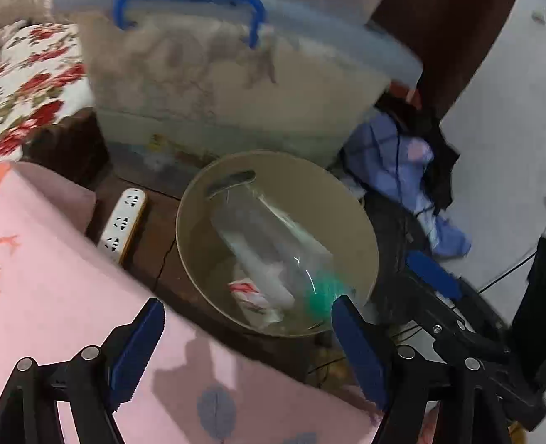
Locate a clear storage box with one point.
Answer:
(236, 94)

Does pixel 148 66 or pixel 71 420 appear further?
pixel 148 66

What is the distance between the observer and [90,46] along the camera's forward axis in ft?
0.69

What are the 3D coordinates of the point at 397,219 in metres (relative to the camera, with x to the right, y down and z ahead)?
(0.318, -0.011, 0.594)

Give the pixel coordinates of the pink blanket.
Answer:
(49,290)

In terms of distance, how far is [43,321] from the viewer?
12.4 cm

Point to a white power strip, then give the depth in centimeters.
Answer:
(124, 219), 39.0 centimeters

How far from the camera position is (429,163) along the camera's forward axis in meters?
0.58

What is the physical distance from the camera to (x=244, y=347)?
36.7 centimetres

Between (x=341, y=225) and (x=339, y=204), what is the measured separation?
0.03 meters

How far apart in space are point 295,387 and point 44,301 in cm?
20.5

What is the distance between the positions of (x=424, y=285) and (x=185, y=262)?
0.575ft

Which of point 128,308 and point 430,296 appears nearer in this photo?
point 430,296

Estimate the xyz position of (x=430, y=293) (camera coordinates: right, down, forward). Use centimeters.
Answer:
(8.6, 3.7, 11.5)

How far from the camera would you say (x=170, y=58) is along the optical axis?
0.749ft

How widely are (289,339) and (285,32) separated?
1.402 ft

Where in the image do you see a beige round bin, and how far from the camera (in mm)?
(344, 194), 310 mm

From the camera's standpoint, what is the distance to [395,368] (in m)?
0.07

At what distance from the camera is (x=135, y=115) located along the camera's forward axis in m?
0.31

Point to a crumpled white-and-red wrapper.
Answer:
(252, 296)

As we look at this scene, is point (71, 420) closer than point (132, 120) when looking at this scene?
Yes

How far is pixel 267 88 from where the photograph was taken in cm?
24.9

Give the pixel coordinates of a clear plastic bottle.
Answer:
(273, 240)
